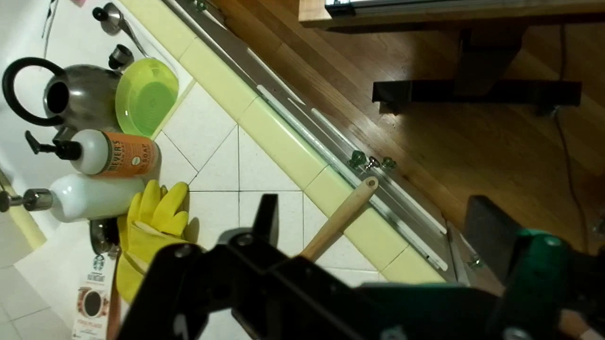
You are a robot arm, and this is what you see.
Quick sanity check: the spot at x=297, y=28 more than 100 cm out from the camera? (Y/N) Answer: Y.
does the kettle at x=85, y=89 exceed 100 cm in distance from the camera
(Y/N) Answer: N.
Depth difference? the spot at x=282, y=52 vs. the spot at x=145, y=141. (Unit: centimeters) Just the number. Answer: 92.3
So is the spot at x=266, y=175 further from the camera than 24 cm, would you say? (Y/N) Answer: Y.
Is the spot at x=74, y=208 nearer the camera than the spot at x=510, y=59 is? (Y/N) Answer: Y.
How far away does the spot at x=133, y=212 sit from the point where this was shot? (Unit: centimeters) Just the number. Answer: 54.3
